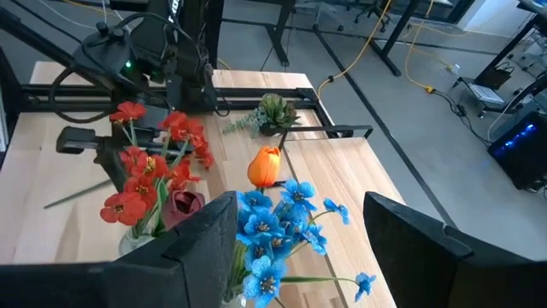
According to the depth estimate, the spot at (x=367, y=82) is 2.85 m from the camera.
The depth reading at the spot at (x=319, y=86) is 2.57 m.
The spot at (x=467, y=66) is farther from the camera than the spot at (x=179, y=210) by 3.56 m.
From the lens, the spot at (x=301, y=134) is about 0.71 m away.
